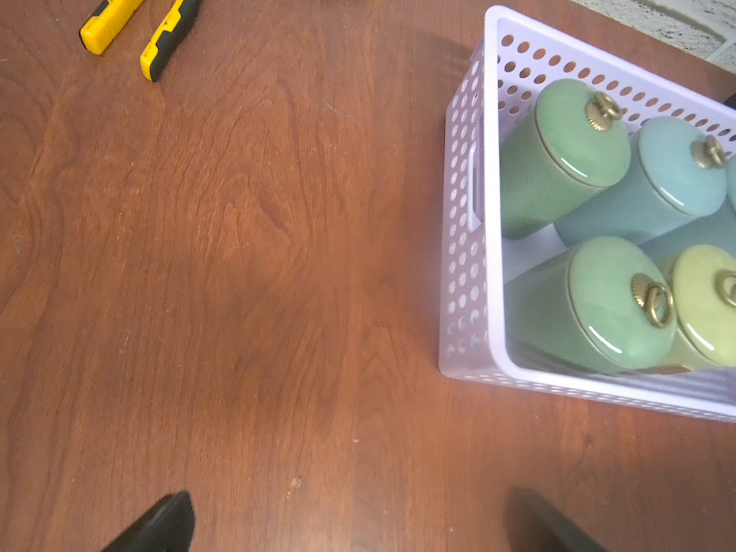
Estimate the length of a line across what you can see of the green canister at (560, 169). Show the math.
True span ≈ 7.3 cm
Endpoints: (525, 114), (582, 203)
Span in pixels = √((582 - 525)² + (203 - 114)²) = 106 px
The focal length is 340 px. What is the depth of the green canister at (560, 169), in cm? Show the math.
Distance = focal length · true span / span in pixels = 340 · 7.3 / 106 = 23.4 cm
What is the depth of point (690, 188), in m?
0.243
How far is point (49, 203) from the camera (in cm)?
21.2
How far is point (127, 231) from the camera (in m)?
0.221
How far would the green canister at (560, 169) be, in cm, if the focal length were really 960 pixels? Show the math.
Distance = focal length · true span / span in pixels = 960 · 7.3 / 106 = 66.1 cm
